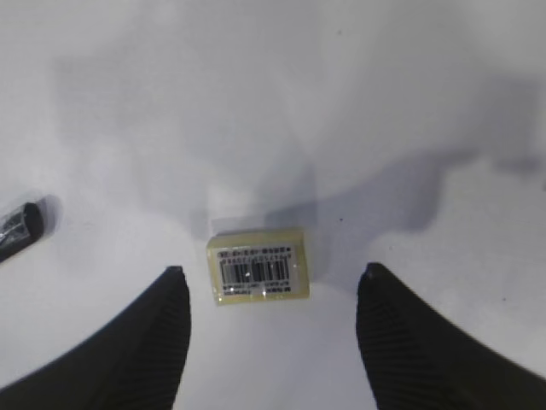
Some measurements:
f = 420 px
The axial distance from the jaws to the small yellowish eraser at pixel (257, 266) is 1.7 cm.
